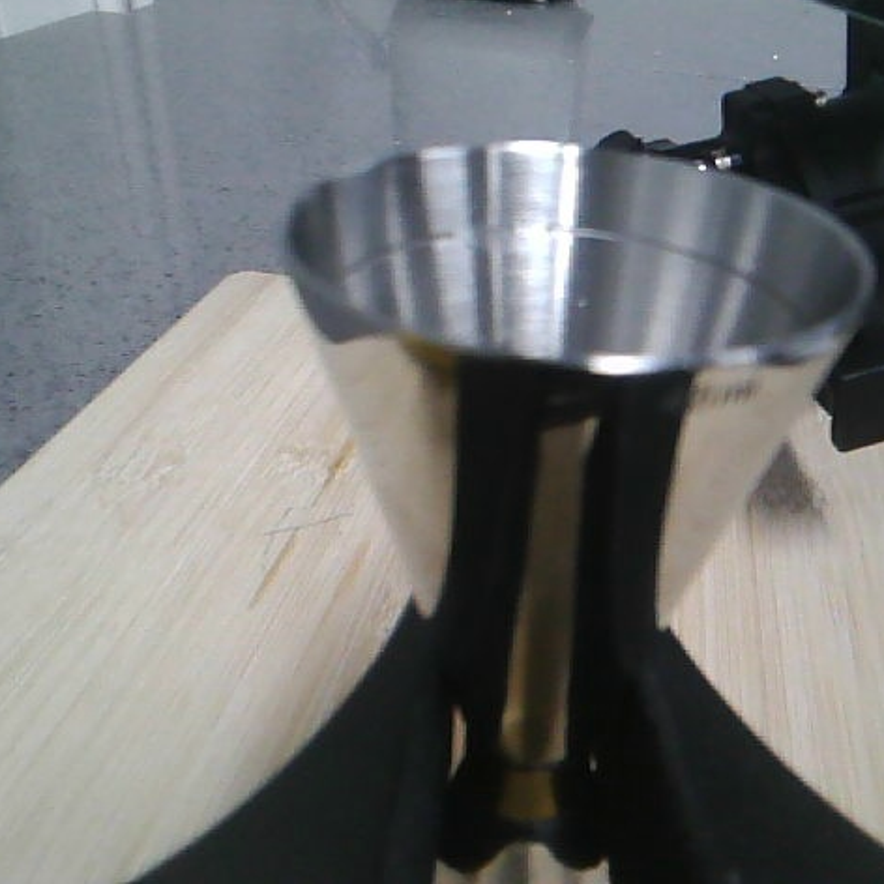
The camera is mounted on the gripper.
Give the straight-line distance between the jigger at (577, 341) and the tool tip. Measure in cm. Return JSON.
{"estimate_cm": 4.3}
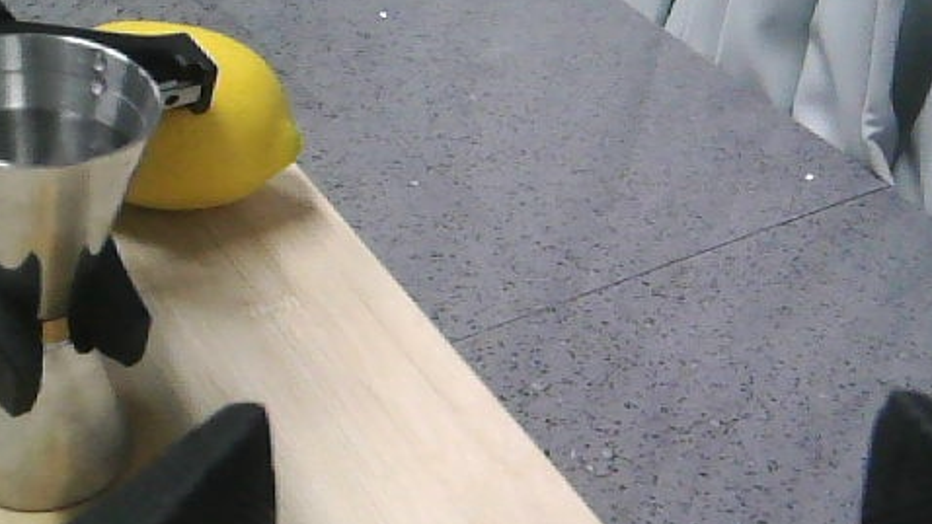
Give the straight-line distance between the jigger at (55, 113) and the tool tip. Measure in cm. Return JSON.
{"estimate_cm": 15.2}
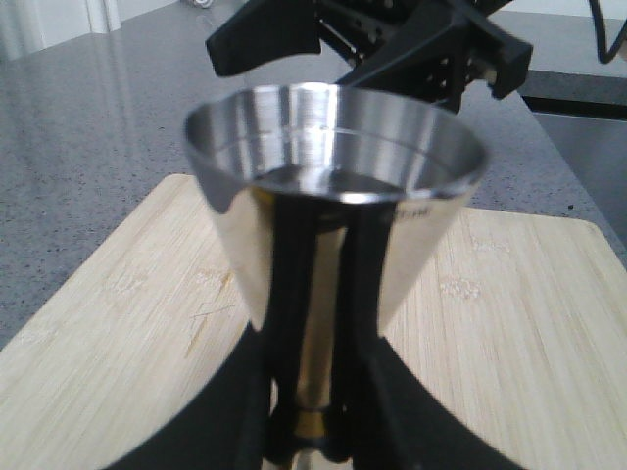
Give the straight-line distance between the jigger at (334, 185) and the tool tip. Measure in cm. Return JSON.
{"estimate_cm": 4.1}
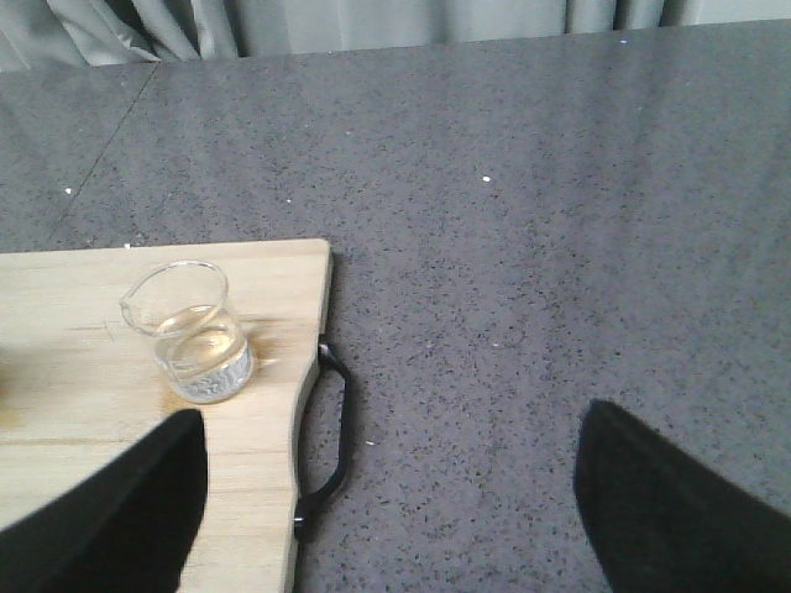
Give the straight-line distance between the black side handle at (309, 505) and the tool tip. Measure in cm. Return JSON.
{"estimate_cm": 18.0}
